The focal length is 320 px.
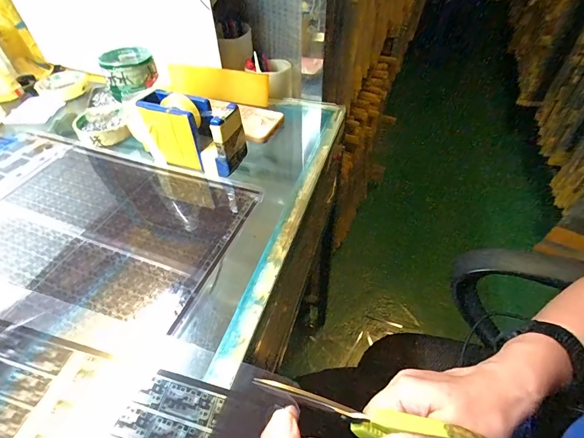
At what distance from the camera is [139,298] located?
0.288 meters

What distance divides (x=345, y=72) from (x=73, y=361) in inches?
26.18

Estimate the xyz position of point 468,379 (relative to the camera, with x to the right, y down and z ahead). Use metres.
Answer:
(0.134, 0.121, 0.243)

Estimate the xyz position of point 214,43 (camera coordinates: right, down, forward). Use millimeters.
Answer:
(-125, -282, 514)

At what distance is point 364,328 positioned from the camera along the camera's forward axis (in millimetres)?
1076

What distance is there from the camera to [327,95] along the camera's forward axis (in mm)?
774

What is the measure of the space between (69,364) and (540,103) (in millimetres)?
1827

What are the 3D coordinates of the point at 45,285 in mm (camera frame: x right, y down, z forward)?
(-232, 63, 301)

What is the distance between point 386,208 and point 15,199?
131.5cm

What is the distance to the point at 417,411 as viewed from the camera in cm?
23.1

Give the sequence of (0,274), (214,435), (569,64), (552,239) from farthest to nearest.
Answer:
(569,64) > (552,239) > (0,274) > (214,435)

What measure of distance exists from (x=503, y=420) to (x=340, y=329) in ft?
2.896

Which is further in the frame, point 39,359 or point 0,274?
point 0,274

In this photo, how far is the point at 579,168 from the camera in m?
1.154

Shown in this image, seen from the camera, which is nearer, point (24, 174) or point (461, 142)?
point (24, 174)

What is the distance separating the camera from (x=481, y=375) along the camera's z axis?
0.248 meters

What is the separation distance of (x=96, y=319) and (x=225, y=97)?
403 millimetres

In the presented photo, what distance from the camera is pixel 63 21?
1.986 feet

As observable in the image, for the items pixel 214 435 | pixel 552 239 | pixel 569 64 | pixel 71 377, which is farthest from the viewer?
pixel 569 64

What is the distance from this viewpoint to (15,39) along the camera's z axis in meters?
0.627

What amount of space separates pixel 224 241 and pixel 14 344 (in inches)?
7.44

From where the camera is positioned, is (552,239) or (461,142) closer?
(552,239)

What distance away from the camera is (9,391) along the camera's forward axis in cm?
23.7
